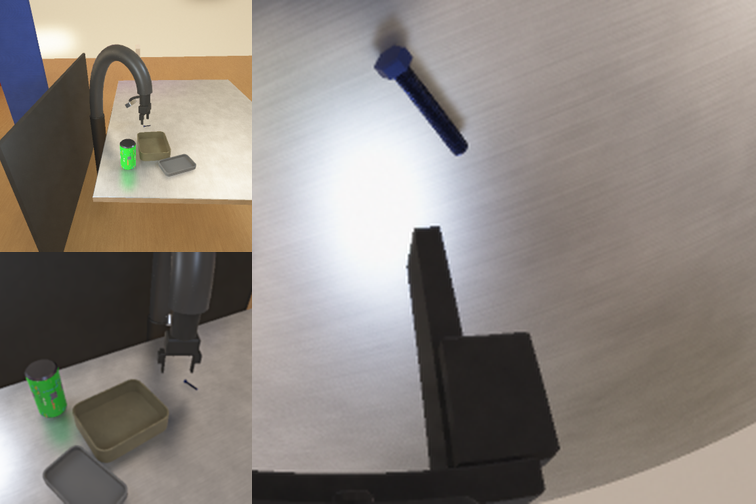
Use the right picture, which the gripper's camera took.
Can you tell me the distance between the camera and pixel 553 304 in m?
0.251

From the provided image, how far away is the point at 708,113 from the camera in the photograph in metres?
0.181

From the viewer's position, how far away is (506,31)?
0.133 meters

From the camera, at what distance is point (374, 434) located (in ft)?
1.141

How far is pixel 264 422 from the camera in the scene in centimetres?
30.8

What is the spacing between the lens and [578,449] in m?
0.488

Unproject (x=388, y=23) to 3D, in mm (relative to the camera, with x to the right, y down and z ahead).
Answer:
(-29, -62, 121)

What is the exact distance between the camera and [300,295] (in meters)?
0.202

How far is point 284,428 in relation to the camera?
12.59 inches

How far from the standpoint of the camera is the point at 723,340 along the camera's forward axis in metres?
0.364
